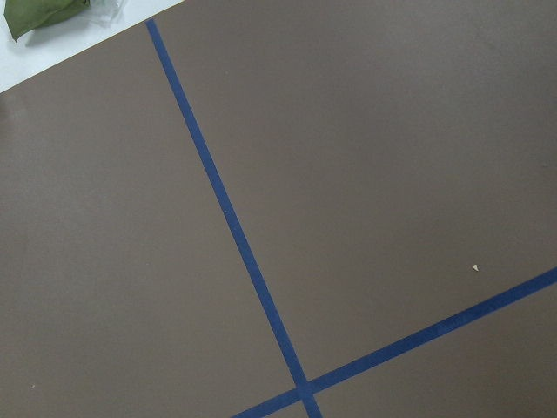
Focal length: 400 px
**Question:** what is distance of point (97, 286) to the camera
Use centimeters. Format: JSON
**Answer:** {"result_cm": 36.3}

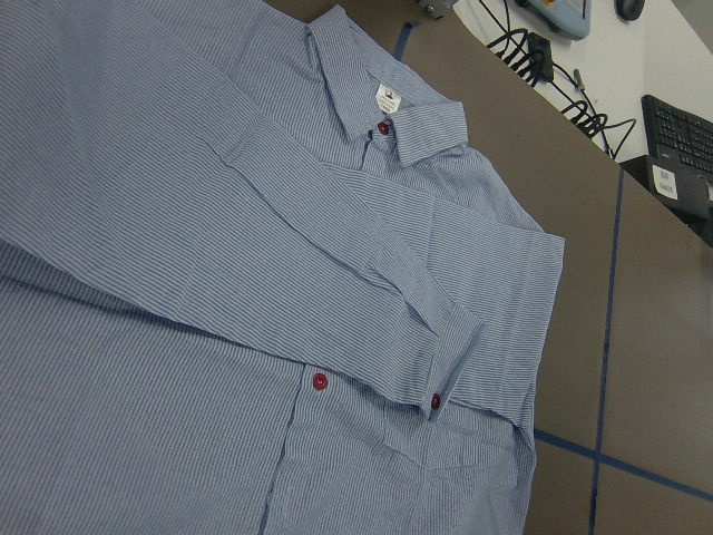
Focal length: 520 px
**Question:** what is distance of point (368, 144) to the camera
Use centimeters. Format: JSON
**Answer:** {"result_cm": 46.9}

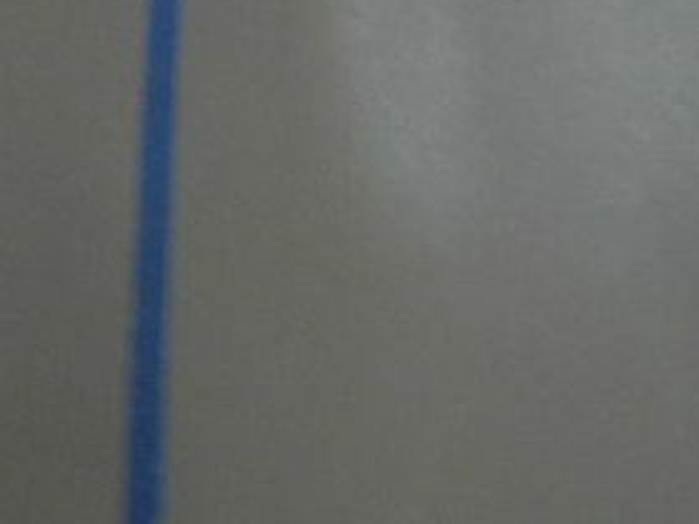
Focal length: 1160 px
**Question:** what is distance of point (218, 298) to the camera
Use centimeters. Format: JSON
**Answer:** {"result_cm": 34.7}

